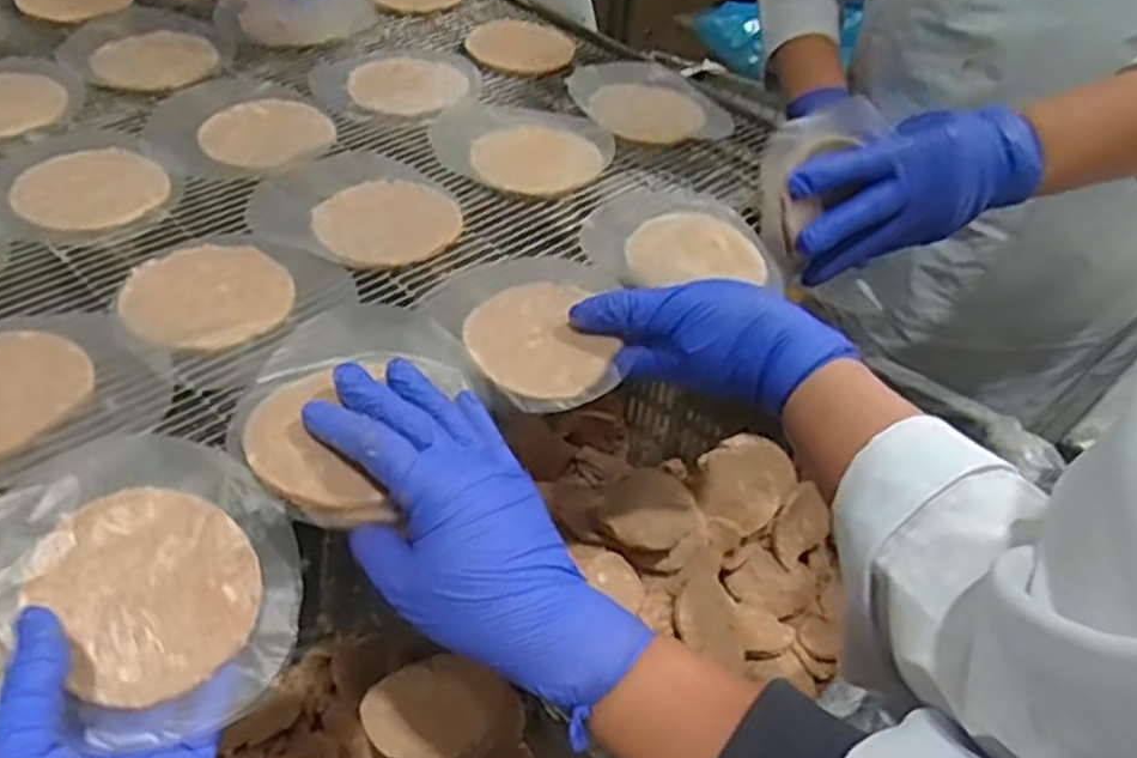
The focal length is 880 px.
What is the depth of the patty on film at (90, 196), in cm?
52.2
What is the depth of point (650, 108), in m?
0.640
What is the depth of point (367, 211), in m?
0.525
